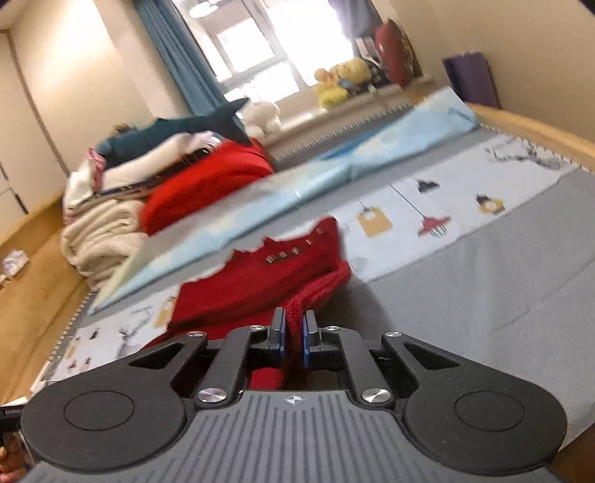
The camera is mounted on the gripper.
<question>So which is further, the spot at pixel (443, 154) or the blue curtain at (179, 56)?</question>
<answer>blue curtain at (179, 56)</answer>
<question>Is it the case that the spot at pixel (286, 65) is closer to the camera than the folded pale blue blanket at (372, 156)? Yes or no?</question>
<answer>No.</answer>
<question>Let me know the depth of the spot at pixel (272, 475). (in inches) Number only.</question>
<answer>1.4</answer>
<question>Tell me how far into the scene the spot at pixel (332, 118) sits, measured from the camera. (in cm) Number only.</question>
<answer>132.8</answer>
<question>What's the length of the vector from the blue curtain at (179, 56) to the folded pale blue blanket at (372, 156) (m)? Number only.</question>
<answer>1.744</answer>
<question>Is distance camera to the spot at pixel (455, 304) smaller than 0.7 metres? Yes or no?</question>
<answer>Yes.</answer>
